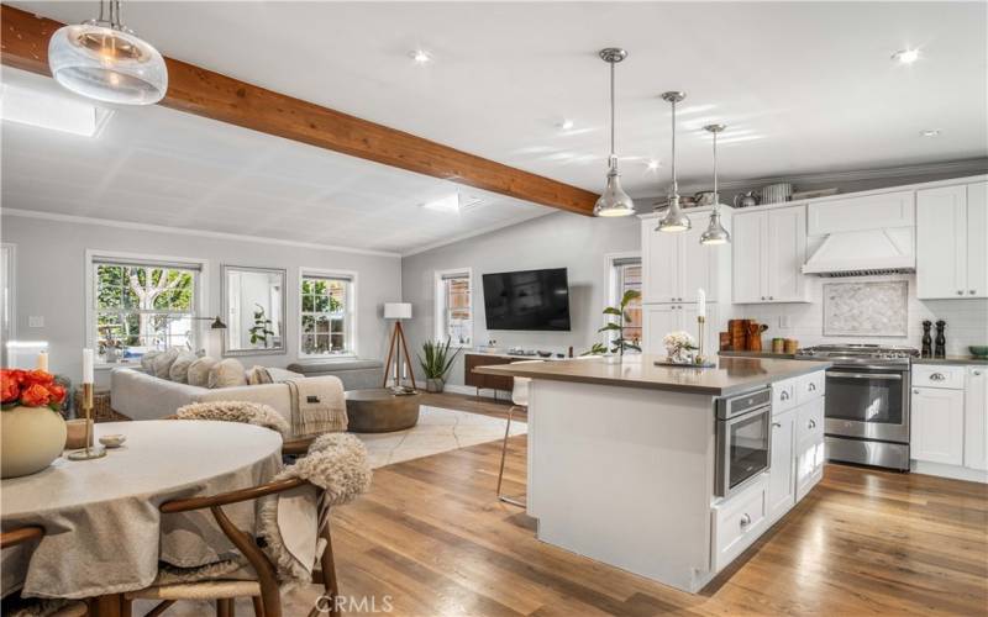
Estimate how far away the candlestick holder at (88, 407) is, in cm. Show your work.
Endpoints: (90, 381), (73, 460)
True span ≈ 25.0 cm
Span in pixels = √((90 − 73)² + (460 − 381)²) = 81 px
Focal length ≈ 550 px
Distance from the camera = focal length × true span ÷ span in pixels = 550 × 25.0 ÷ 81 = 169.8 cm
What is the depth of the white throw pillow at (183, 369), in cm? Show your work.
Endpoints: (189, 351), (176, 382)
True span ≈ 29.2 cm
Span in pixels = √((189 − 176)² + (382 − 351)²) = 34 px
Distance from the camera = focal length × true span ÷ span in pixels = 550 × 29.2 ÷ 34 = 472.4 cm
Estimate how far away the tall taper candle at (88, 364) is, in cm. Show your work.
Endpoints: (88, 348), (88, 384)
True span ≈ 10.9 cm
Span in pixels = 384 − 348 = 36 px
Distance from the camera = focal length × true span ÷ span in pixels = 550 × 10.9 ÷ 36 = 166.5 cm
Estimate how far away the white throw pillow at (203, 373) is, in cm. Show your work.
Endpoints: (206, 356), (195, 385)
True span ≈ 25.9 cm
Span in pixels = √((206 − 195)² + (385 − 356)²) = 31 px
Distance from the camera = focal length × true span ÷ span in pixels = 550 × 25.9 ÷ 31 = 459.5 cm
